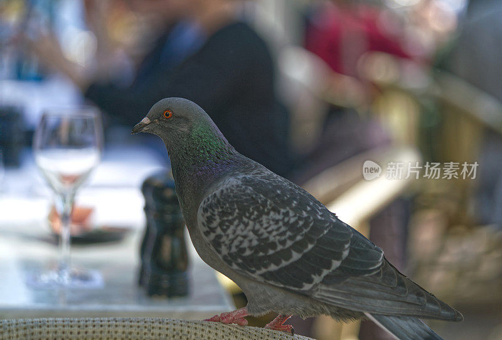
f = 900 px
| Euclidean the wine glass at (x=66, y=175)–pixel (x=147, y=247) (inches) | 4.4 |
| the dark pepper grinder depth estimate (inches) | 35.9 |
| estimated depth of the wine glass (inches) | 36.4 |
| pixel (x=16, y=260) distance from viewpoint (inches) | 39.3 |
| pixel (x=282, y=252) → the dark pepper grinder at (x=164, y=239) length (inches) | 11.2 |
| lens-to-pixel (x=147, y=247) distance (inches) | 36.4 |
